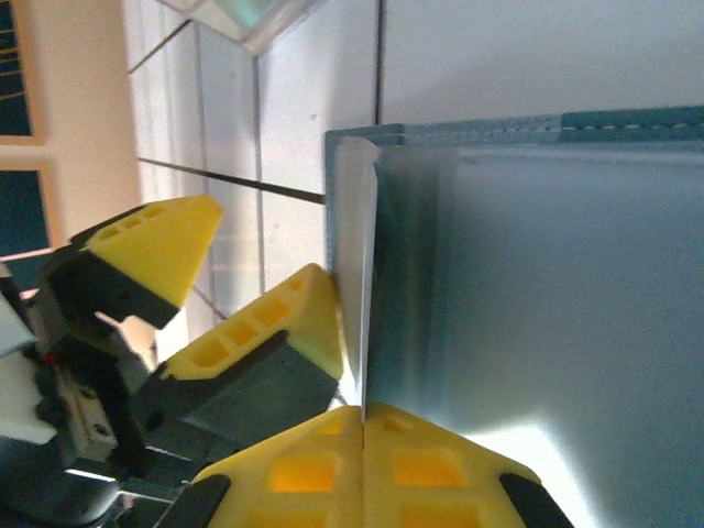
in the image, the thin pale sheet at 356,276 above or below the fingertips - above
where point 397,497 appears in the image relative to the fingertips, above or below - below
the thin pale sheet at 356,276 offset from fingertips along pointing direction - 5 centimetres
